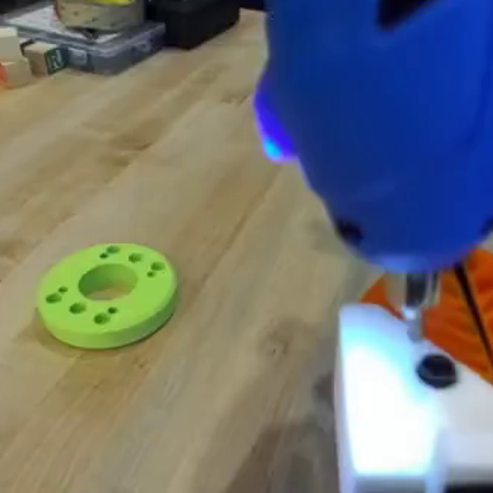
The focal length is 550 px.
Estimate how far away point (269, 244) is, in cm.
44.8
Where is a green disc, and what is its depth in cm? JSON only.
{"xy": [108, 289], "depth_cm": 38.6}
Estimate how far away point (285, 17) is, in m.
0.08
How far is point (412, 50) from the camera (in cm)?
7.3
